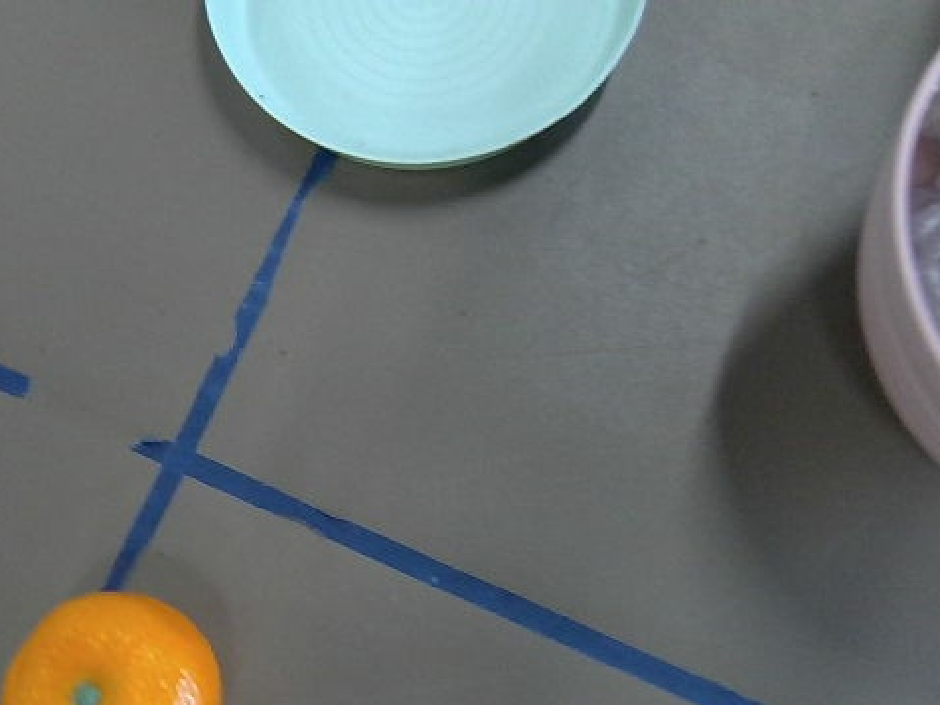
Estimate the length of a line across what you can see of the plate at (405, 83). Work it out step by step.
Physical size ≈ 14.7 cm
Edges: (241, 83), (601, 83)
Size in pixels = 601 - 241 = 360 px
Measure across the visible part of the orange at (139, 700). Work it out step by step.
Physical size ≈ 7.3 cm
Edges: (2, 700), (220, 700)
Size in pixels = 220 - 2 = 218 px
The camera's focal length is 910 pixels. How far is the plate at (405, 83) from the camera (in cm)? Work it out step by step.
Depth = focal length × physical size / size in pixels = 910 × 14.7 / 360 = 37.2 cm
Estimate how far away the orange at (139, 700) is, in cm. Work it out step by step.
Depth = focal length × physical size / size in pixels = 910 × 7.3 / 218 = 30.5 cm
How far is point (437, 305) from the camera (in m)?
0.37
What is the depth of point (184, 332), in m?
0.38
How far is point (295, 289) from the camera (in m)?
0.38
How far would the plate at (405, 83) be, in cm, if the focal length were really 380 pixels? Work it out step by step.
Depth = focal length × physical size / size in pixels = 380 × 14.7 / 360 = 15.5 cm
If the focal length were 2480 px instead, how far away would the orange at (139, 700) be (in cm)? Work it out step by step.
Depth = focal length × physical size / size in pixels = 2480 × 7.3 / 218 = 83.0 cm
